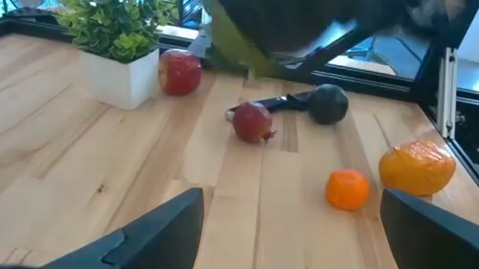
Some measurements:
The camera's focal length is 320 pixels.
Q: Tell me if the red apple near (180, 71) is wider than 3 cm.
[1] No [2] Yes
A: 2
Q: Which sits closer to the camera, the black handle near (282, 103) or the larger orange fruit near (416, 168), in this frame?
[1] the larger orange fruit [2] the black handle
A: 1
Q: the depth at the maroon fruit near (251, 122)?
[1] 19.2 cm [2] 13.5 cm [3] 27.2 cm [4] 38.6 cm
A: 4
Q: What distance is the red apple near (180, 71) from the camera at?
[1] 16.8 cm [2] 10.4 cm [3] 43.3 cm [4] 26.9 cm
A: 3
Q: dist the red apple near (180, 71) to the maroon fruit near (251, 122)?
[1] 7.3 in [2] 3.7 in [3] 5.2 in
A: 3
